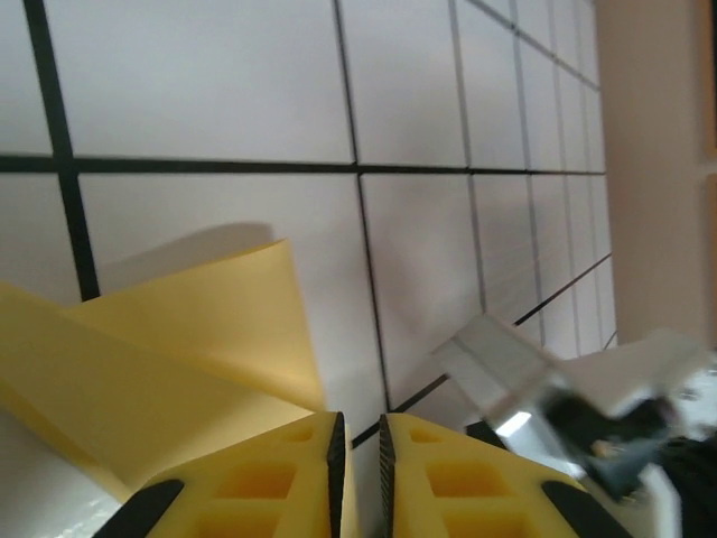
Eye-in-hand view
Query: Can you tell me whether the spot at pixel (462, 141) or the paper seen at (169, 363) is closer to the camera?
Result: the paper seen at (169, 363)
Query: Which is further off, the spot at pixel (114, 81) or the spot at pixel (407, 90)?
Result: the spot at pixel (407, 90)
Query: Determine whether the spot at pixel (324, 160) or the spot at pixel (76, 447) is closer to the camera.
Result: the spot at pixel (76, 447)
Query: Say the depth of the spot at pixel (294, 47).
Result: 5.7 inches
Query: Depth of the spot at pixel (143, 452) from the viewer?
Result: 4.1 inches
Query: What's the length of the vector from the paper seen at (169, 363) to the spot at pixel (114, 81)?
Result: 2.7 inches
